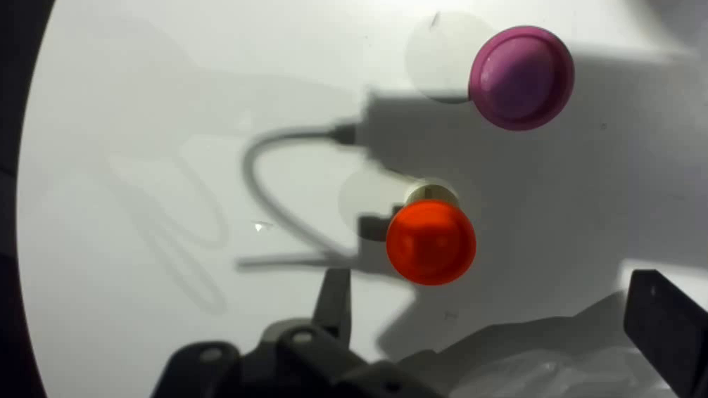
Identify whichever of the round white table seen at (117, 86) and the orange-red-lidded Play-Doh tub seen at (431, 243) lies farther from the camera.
The round white table.
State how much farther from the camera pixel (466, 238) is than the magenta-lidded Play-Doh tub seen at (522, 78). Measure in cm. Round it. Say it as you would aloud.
Four centimetres.
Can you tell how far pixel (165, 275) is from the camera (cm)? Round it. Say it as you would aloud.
Thirty-nine centimetres.
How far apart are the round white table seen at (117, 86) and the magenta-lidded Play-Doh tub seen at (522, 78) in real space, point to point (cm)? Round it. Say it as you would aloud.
Twenty-six centimetres.
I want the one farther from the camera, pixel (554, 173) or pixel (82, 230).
Pixel (82, 230).
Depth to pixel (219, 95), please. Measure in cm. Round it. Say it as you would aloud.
Thirty-four centimetres.
